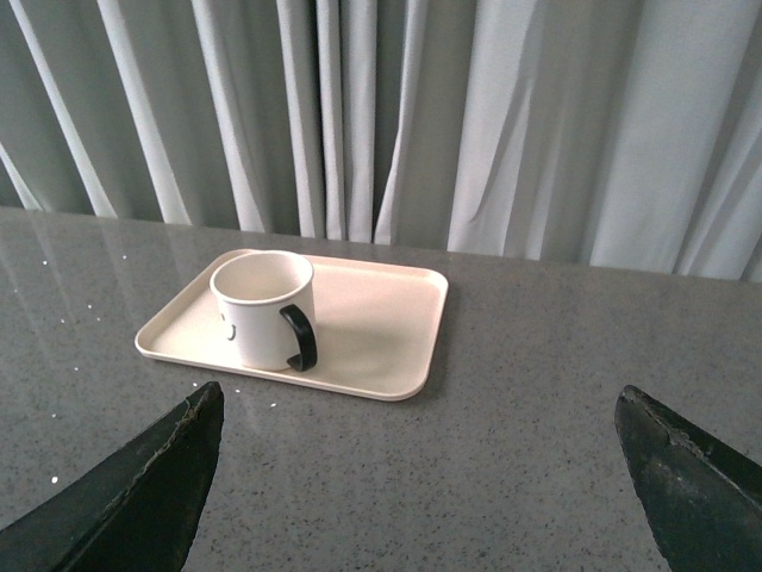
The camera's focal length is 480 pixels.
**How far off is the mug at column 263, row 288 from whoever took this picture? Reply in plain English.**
49.3 cm from the camera.

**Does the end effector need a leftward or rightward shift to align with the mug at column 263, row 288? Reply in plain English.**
I'd say left.

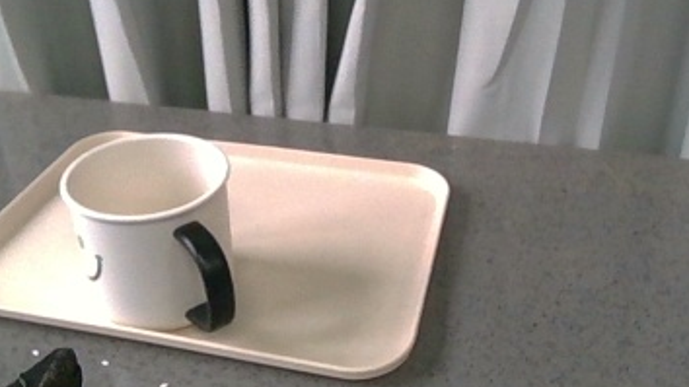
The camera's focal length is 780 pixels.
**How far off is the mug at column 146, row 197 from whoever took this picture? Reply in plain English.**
49.3 cm from the camera.

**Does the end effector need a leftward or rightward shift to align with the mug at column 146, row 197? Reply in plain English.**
I'd say left.

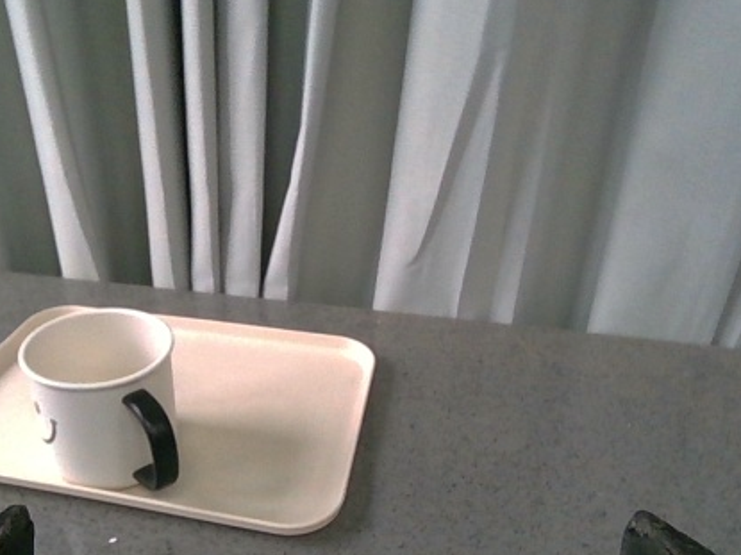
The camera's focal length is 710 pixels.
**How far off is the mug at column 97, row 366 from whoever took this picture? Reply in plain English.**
49.2 cm from the camera.

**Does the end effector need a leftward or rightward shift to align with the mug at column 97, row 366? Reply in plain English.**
I'd say left.

